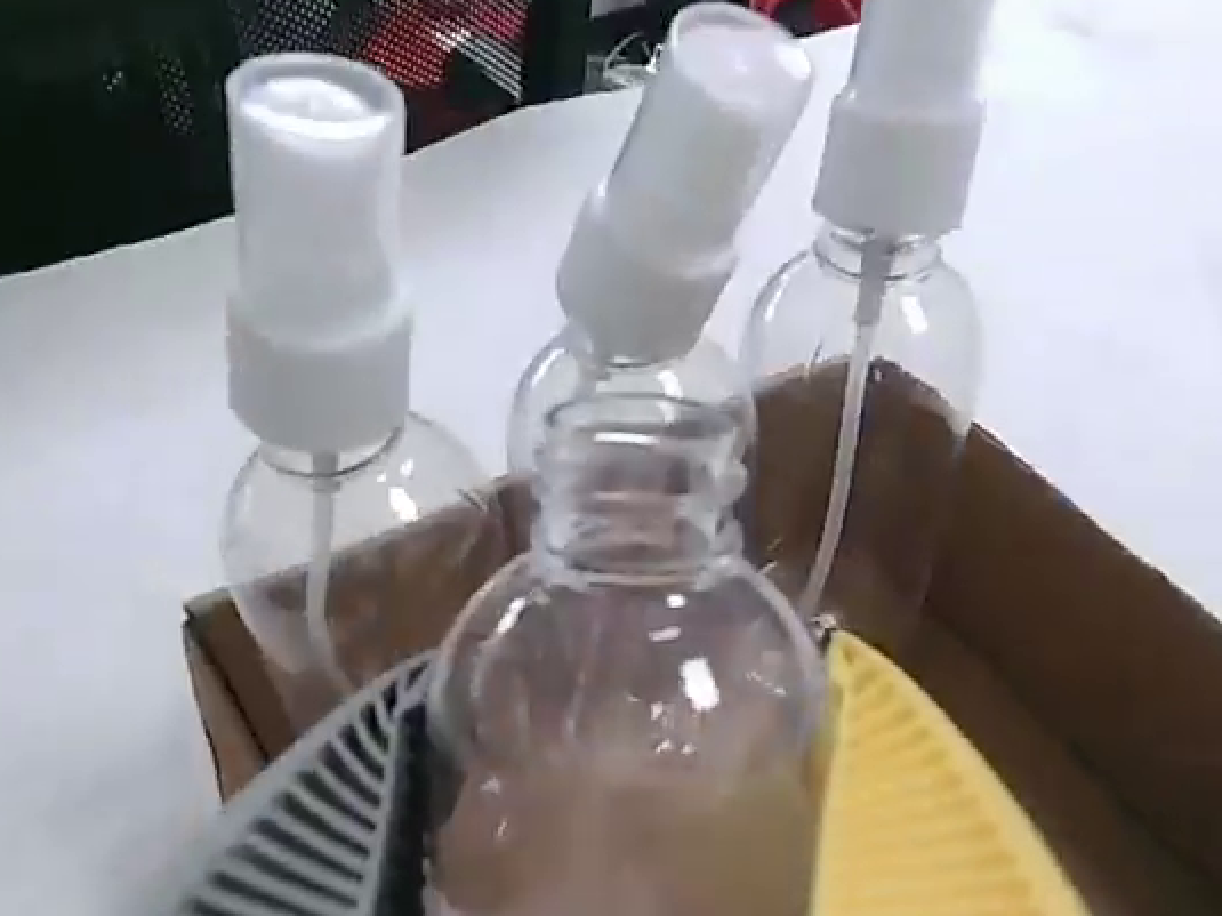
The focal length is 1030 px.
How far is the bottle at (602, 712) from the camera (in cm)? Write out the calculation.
Actual size ≈ 4.1 cm
Edges: (428, 712), (821, 712)
Size in pixels = 821 - 428 = 393 px
Depth = focal length * actual size / size in pixels = 1030 * 4.1 / 393 = 10.7 cm
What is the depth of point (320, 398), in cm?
12.8
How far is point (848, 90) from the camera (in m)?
0.151
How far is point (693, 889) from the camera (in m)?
0.098
